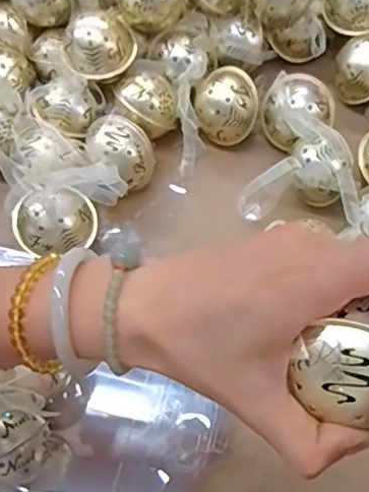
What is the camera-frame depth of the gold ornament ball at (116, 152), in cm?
47.5
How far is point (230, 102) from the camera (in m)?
0.480
